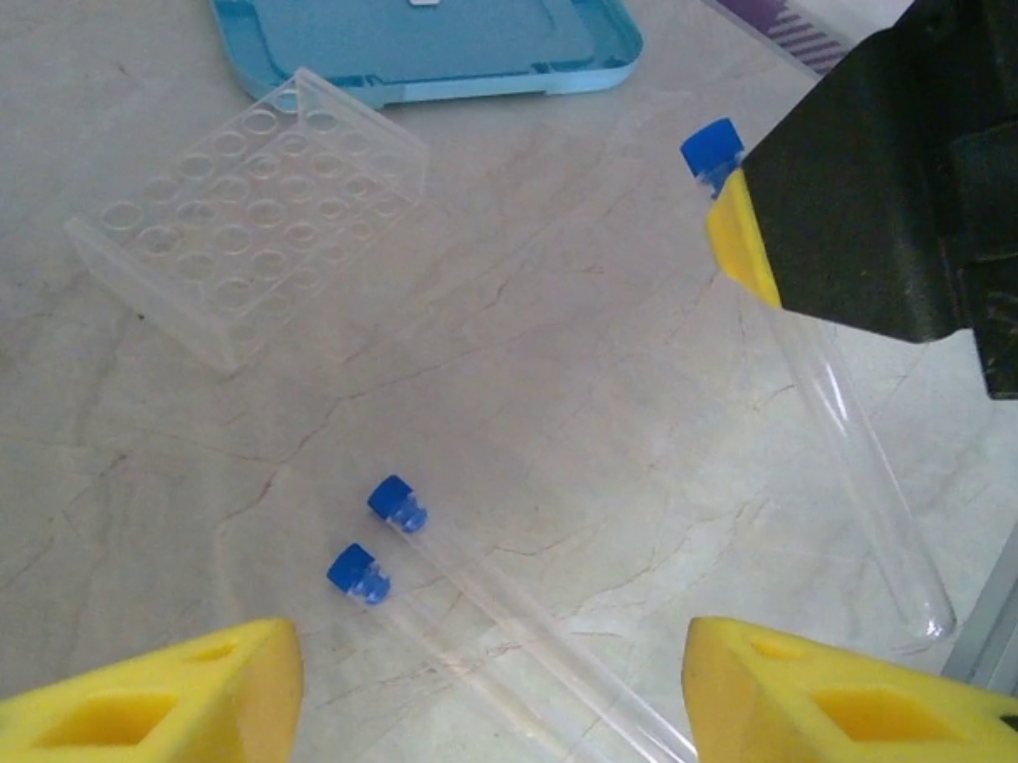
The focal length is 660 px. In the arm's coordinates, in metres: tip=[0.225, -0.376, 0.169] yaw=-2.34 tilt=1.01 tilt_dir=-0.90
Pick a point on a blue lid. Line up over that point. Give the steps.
Blue lid: at (389, 51)
Going straight down, the gripper lands at: (401, 737)
Gap right in the picture ≈ -0.029 m
Gap up in the picture ≈ 0.346 m
Picture right, in the arm's axes = (cos(yaw), sin(yaw)) = (cos(-2.34), sin(-2.34)) = (-0.696, -0.718)
Picture up, in the arm's axes = (-sin(yaw), cos(yaw)) = (0.718, -0.696)
Move = gap right * picture right + gap up * picture up = -0.029 * (-0.696, -0.718) + 0.346 * (0.718, -0.696) = (0.269, -0.220) m
New position = tip + move = (0.225, -0.376) + (0.269, -0.220) = (0.494, -0.596) m
Length of the move = sqrt(0.269^2 + (-0.220)^2) = 0.348 m
Lined up already (within 0.02 m)? 0.348 >= 0.02, so no
